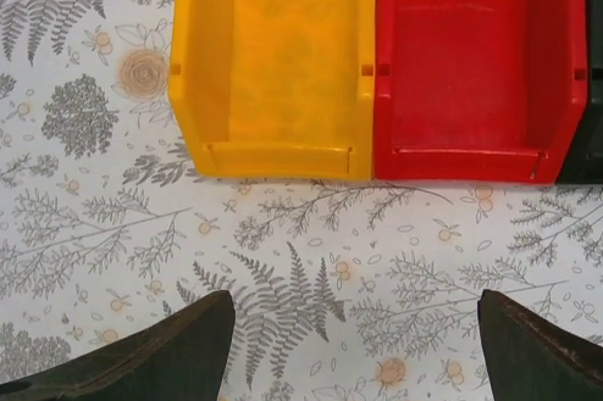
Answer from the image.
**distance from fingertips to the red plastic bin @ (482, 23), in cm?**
29

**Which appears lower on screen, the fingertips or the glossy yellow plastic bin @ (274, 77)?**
the fingertips

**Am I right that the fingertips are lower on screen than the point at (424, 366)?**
no

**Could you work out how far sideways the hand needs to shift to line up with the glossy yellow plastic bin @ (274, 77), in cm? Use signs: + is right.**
-6

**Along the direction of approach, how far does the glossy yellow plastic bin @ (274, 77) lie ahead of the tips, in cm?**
24

